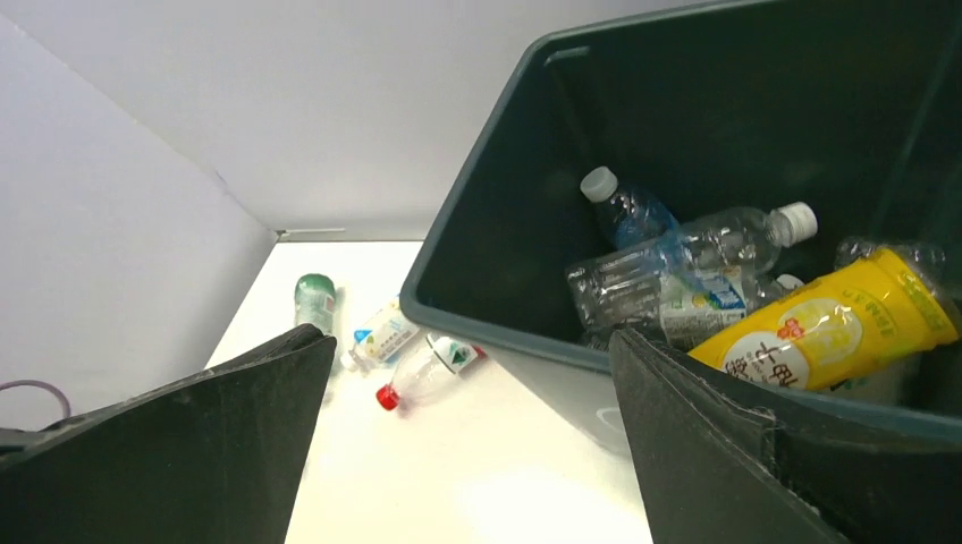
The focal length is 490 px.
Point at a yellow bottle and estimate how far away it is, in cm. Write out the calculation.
Position in the image: (828, 329)
Endpoints: (799, 288), (851, 379)
Size in pixels = √((851 − 799)² + (379 − 288)²) = 105 px
Physical size ≈ 6.4 cm
Distance = focal length × physical size / size in pixels = 490 × 6.4 / 105 = 29.9 cm
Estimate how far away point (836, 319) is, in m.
0.301
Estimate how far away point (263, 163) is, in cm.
85.8
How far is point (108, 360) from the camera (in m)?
0.798
